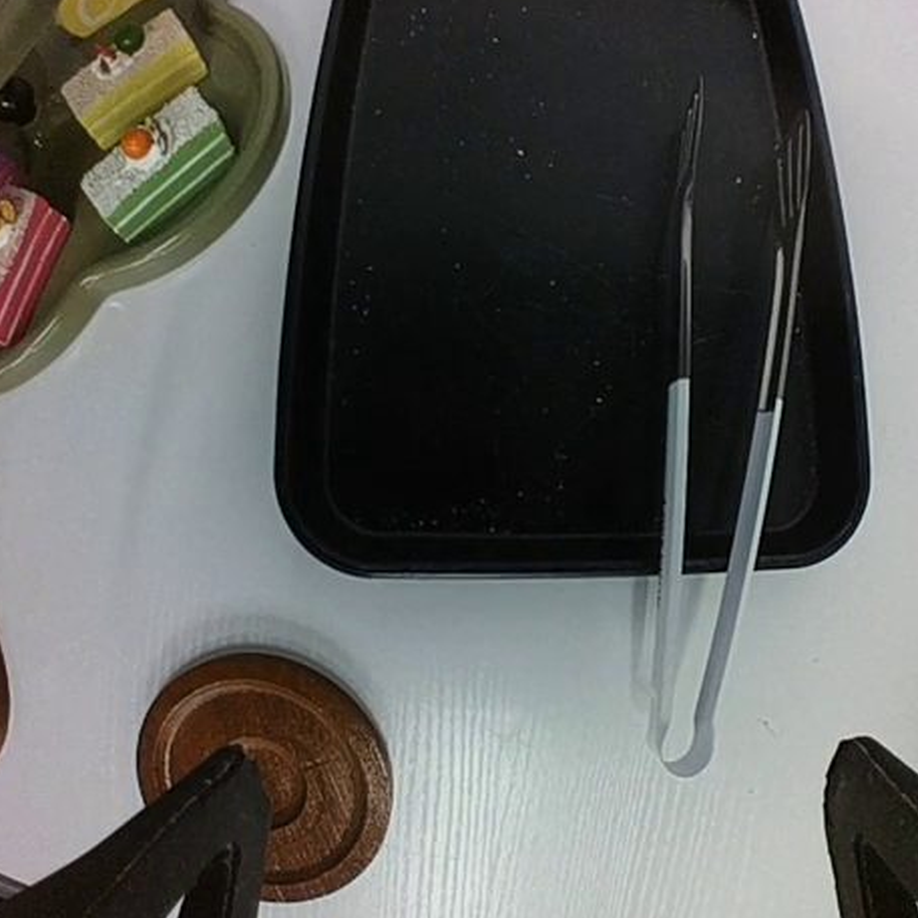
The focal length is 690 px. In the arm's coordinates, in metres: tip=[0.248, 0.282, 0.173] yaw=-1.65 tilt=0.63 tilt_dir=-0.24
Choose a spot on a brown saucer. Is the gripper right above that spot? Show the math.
Brown saucer: at (298, 726)
Going straight down, the gripper lands at: (495, 642)
Offset right in the image ≈ -0.080 m
Offset up in the image ≈ -0.033 m
Image right, in the arm's axes = (cos(yaw), sin(yaw)) = (cos(-1.65), sin(-1.65)) = (-0.079, -0.997)
Image up, in the arm's axes = (-sin(yaw), cos(yaw)) = (0.997, -0.079)
Move = offset right × image right + offset up × image up = -0.080 × (-0.079, -0.997) + (-0.033) × (0.997, -0.079) = (-0.027, 0.082) m
New position = tip + move = (0.248, 0.282) + (-0.027, 0.082) = (0.221, 0.364) m
Distance to move = √((-0.027)² + 0.082²) = 0.086 m
Lined up (within 0.02 m)? 0.086 ≥ 0.02, so no
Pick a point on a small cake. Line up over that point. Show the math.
Small cake: at (151, 63)
Going straight down, the gripper lands at: (495, 642)
Offset right in the image ≈ -0.161 m
Offset up in the image ≈ 0.249 m
Image right, in the arm's axes = (cos(yaw), sin(yaw)) = (cos(-1.65), sin(-1.65)) = (-0.079, -0.997)
Image up, in the arm's axes = (-sin(yaw), cos(yaw)) = (0.997, -0.079)
Move = offset right × image right + offset up × image up = -0.161 × (-0.079, -0.997) + 0.249 × (0.997, -0.079) = (0.261, 0.141) m
New position = tip + move = (0.248, 0.282) + (0.261, 0.141) = (0.509, 0.423) m
Distance to move = √(0.261² + 0.141²) = 0.297 m
Lined up before moving (within 0.02 m)? 0.297 ≥ 0.02, so no
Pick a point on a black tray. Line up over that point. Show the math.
Black tray: at (473, 398)
Going straight down, the gripper lands at: (495, 642)
Offset right in the image ≈ -0.008 m
Offset up in the image ≈ 0.099 m
Image right, in the arm's axes = (cos(yaw), sin(yaw)) = (cos(-1.65), sin(-1.65)) = (-0.079, -0.997)
Image up, in the arm's axes = (-sin(yaw), cos(yaw)) = (0.997, -0.079)
Move = offset right × image right + offset up × image up = -0.008 × (-0.079, -0.997) + 0.099 × (0.997, -0.079) = (0.099, 0.000) m
New position = tip + move = (0.248, 0.282) + (0.099, 0.000) = (0.347, 0.282) m
Distance to move = √(0.099² + 0.000²) = 0.099 m
Lined up before moving (within 0.02 m)? 0.099 ≥ 0.02, so no
